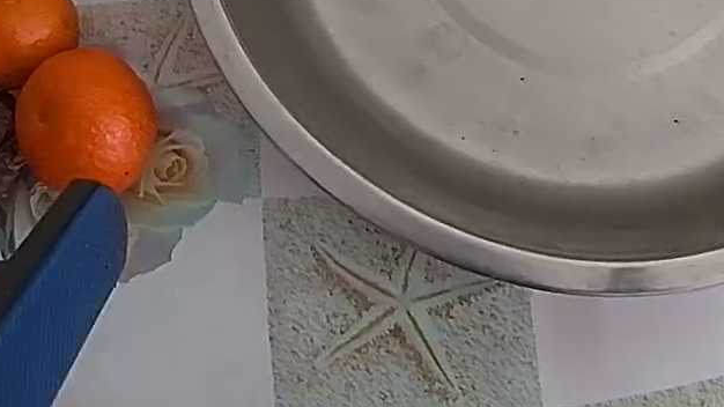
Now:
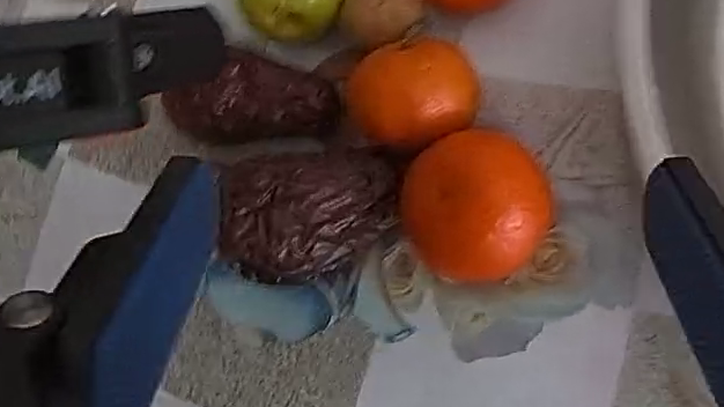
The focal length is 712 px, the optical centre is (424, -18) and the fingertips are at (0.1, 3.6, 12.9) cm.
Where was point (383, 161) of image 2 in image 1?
[3, 102]
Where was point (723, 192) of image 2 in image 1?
[325, 70]
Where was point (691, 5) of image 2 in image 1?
out of view
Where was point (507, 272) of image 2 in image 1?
[125, 182]
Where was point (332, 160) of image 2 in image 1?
out of view
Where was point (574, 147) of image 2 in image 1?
[177, 53]
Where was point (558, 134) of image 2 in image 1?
[160, 45]
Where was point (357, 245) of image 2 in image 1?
out of view
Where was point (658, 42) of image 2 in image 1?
out of view
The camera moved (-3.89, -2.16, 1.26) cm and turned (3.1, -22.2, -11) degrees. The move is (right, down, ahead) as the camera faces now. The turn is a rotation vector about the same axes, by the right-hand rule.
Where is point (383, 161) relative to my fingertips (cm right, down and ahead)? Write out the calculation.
Match in image 1: (3, 102)
Lens distortion: large, but it has little effect on this depth
Without the rotation = (3, 102) rotated by (-3.1, 22.2, 11) degrees = (300, 75)
Parallax in y = 75 − 161 = -86 px
Pixels from centre = 75 − (-18) = 93 px
Depth = (focal length × move down − pixels from centre × move ahead) / parallax = (712 × (-2.16) − 93 × 1.26) / (-86) = (-1537.92 − 117.18) / (-86) = -1655.1 / (-86) = 19.2 cm
Right of the camera = (x − centre x) × depth / focal length = (383 − 424) × 19.2 / 712 = -1.1 cm
Down from the camera = (y − centre y) × depth / focal length = (161 − (-18)) × 19.2 / 712 = 4.8 cm
From the fingertips = (right, down, depth) − fingertips = (-1.1, 4.8, 19.2) − (0.1, 3.6, 12.9) = (-1.2, 1.2, 6.3) cm
Between the fingers? no
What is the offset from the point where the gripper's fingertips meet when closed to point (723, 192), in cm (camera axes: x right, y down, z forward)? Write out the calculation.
Match in image 1: (325, 70)
Lens distortion: too large to triangulate
Depth ≈ 16.9 cm
Right of the camera ≈ 7.8 cm
Down from the camera ≈ 5.5 cm
From the fingertips = (right, down, depth) − fingertips = (7.8, 5.5, 16.9) − (0.1, 3.6, 12.9) = (7.7, 1.9, 4.0) cm
Between the fingers? no
